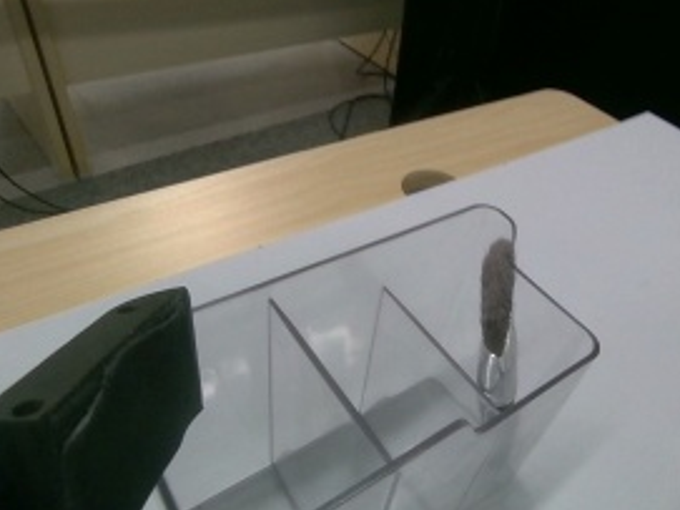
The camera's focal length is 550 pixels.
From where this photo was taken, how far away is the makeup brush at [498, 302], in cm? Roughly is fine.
roughly 18 cm

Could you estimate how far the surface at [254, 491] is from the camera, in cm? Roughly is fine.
roughly 20 cm

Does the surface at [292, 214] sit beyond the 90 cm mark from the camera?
no

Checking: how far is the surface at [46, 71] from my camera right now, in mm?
roughly 1241 mm

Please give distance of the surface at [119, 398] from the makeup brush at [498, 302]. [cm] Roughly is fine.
roughly 14 cm

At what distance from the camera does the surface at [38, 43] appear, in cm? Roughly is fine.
roughly 120 cm

